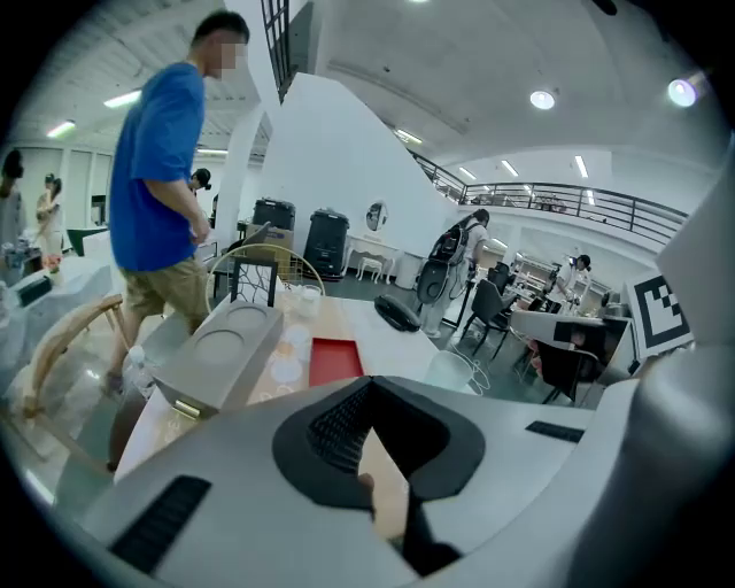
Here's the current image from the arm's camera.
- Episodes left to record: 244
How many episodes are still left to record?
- 244 episodes
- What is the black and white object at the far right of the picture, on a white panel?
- A square fiducial marker
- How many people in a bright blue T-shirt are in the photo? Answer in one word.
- One
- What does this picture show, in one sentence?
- A fisheye view over a dark gripper shows a cluttered table in a large white room, with several people standing or walking around.
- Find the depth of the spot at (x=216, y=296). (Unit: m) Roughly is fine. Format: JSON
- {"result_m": 1.4}
